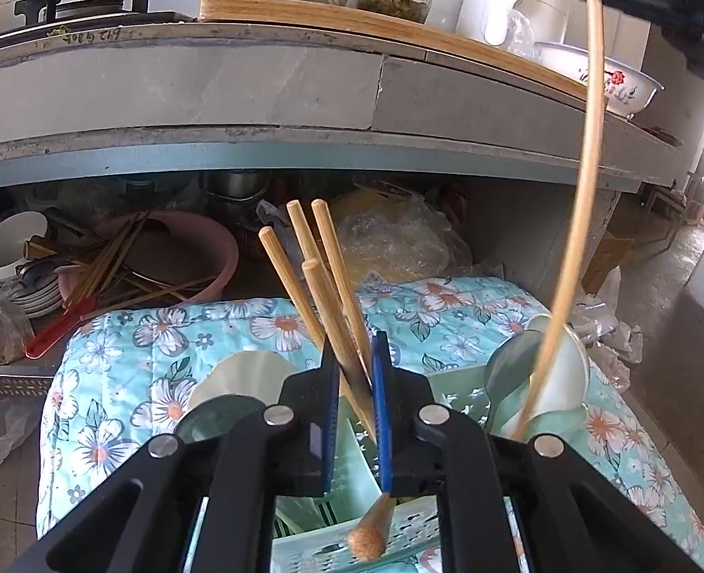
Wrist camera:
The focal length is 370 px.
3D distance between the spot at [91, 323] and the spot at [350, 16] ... 15 in
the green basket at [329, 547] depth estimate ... 5 in
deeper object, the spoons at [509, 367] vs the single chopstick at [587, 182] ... the spoons
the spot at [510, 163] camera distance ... 13 in
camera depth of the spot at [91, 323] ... 13 in
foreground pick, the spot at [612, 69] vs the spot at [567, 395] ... the spot at [567, 395]
